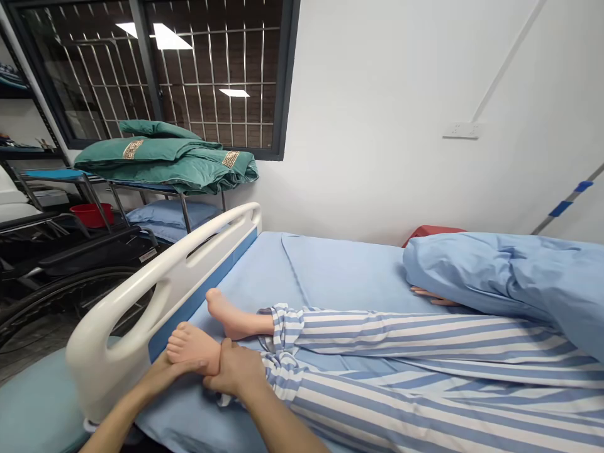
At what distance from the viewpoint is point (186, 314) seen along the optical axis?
1.530 ft

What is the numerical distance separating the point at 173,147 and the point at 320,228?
1.113 meters

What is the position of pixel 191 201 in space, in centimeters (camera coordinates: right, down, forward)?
(-98.3, -29.0, 163.2)

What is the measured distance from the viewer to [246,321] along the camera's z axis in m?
0.447

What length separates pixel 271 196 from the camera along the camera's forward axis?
145.6cm

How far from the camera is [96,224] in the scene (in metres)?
1.328

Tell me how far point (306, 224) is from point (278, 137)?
802mm

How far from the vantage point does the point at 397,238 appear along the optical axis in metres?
1.492

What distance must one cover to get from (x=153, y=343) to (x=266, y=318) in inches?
9.54

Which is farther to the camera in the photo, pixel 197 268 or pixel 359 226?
pixel 359 226

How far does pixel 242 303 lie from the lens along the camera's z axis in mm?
563

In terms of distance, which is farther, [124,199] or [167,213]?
[124,199]

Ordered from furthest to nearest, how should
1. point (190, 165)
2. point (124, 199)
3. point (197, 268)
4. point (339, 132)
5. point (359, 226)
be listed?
point (124, 199)
point (359, 226)
point (339, 132)
point (190, 165)
point (197, 268)

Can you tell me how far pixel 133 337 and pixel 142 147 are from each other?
1.083m

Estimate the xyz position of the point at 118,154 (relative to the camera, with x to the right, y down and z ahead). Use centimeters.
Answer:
(-94.6, -49.0, 89.1)

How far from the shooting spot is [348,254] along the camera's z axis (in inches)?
37.00

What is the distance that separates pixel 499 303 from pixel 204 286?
2.622ft

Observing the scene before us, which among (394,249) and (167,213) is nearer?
(394,249)

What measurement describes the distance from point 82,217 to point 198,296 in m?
1.631

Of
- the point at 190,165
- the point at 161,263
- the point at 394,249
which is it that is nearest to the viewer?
the point at 161,263

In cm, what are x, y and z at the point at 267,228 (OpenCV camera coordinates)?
(-29.1, 2.7, 162.5)

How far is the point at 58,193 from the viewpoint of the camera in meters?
1.471

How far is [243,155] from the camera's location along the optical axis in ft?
3.684
